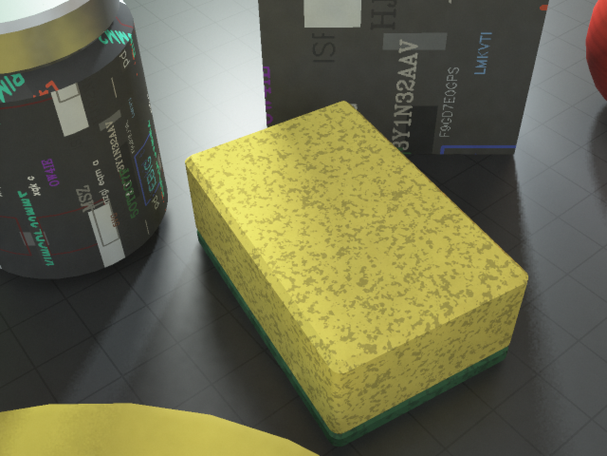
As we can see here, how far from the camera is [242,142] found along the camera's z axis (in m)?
0.24

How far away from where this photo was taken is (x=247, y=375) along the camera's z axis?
22.8cm

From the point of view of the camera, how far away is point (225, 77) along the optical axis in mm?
340

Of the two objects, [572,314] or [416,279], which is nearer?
[416,279]

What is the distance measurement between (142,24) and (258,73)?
7.5cm

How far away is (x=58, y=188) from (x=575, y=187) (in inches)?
7.27

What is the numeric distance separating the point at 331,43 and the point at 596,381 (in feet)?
0.46

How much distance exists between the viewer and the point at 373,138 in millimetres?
245

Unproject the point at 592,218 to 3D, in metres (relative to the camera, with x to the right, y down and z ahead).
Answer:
(0.104, -0.003, 0.272)

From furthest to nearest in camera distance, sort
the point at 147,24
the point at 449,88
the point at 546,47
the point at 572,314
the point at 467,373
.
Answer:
1. the point at 147,24
2. the point at 546,47
3. the point at 449,88
4. the point at 572,314
5. the point at 467,373

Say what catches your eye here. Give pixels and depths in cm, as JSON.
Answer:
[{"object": "sponge", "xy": [353, 267], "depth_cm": 20.6}]

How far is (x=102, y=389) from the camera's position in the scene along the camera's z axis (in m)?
0.23

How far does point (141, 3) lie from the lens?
390 mm

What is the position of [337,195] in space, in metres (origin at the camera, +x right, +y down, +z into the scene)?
(0.010, -0.010, 0.226)

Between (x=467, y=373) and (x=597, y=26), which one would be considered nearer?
(x=467, y=373)

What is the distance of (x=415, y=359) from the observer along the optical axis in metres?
0.20

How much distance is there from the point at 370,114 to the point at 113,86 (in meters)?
0.10

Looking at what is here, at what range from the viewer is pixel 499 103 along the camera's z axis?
280mm
